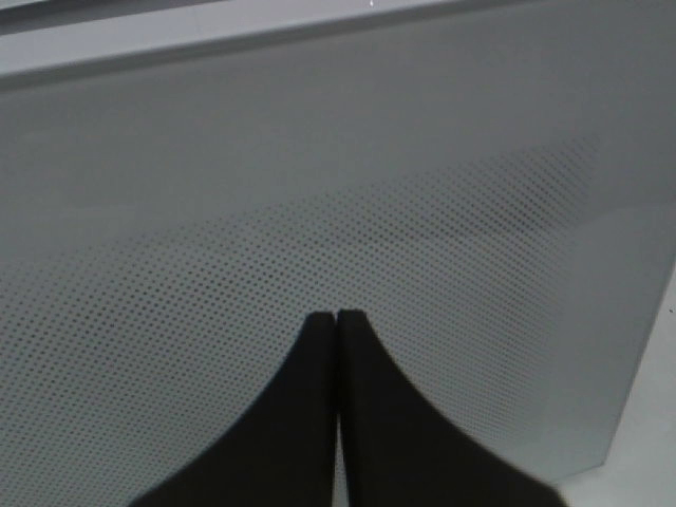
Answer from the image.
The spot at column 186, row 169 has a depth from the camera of 15.2 centimeters.
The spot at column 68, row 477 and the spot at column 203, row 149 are 13.8 centimeters apart.
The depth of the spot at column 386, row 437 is 7.1 centimeters.
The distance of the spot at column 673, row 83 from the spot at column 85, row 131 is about 18.3 centimeters.
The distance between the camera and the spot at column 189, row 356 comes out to 18.4 centimeters.
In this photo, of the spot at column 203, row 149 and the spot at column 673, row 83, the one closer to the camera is the spot at column 203, row 149.
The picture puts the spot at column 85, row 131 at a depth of 14.1 centimeters.
